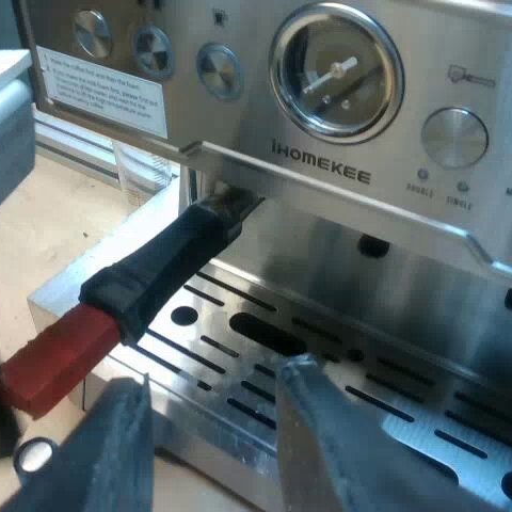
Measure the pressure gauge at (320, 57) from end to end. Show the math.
True span ≈ 4.6 cm
Endpoints: (285, 22), (387, 124)
Span in pixels = √((387 − 285)² + (124 − 22)²) = 144 px
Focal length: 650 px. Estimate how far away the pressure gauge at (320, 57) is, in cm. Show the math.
Depth = focal length × true span ÷ span in pixels = 650 × 4.6 ÷ 144 = 20.8 cm
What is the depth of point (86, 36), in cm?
26.7
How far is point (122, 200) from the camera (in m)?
0.632
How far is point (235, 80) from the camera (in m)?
0.236
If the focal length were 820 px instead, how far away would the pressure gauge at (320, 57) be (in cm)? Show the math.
Depth = focal length × true span ÷ span in pixels = 820 × 4.6 ÷ 144 = 26.2 cm
